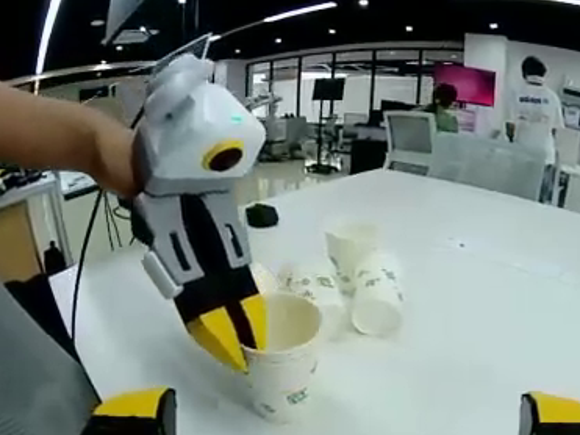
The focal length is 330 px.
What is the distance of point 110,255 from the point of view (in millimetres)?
567

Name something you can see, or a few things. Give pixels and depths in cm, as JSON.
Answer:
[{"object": "cup", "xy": [283, 362], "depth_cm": 20.4}, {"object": "table", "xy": [499, 351], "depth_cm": 29.2}]

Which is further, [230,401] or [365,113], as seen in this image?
[365,113]

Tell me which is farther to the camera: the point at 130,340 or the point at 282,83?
the point at 282,83

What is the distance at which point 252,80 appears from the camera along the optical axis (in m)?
5.65

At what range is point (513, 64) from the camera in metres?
3.70

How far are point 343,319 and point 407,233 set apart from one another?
35.8 centimetres

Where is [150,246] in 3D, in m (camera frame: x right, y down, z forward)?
(-0.090, 0.017, 0.198)

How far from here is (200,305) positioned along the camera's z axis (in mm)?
196

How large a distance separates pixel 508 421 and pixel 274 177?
4390 millimetres

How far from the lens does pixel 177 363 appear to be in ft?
1.01

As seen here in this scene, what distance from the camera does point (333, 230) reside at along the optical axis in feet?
1.41

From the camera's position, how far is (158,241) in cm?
19.6

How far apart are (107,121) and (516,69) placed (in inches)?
209.98

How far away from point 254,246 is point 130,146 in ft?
1.30

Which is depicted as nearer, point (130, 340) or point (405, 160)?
point (130, 340)

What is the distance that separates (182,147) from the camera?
0.18 metres

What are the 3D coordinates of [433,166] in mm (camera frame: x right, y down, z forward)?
(545, -202, 1168)
